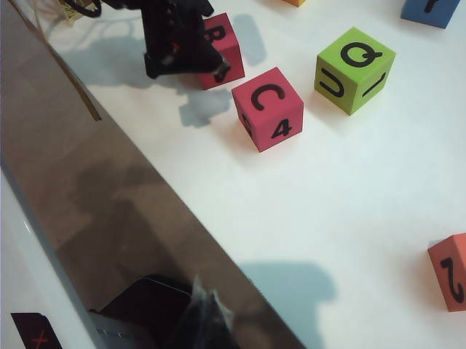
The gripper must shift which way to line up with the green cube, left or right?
right
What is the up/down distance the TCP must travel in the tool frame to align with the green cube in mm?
5 mm up
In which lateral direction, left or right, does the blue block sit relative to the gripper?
right
